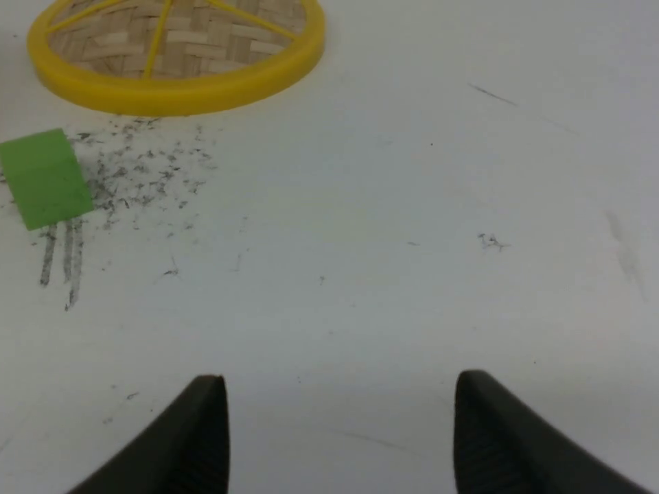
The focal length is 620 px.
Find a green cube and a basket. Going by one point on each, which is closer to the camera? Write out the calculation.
Green cube: pixel (36, 156), depth ≈ 31.6 cm
Basket: pixel (137, 57), depth ≈ 41.8 cm
Comparison: 31.6 < 41.8
Answer: green cube
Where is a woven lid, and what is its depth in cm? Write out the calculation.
Location: (213, 36)
Edge pixels: (48, 39), (292, 39)
Apparent span = 292 − 48 = 244 px
Real span ≈ 17.5 cm
Depth = focal length × real span ÷ apparent span = 620 × 17.5 ÷ 244 = 44.5 cm
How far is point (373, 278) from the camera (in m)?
0.30
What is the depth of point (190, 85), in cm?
40.3
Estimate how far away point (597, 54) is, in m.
0.47
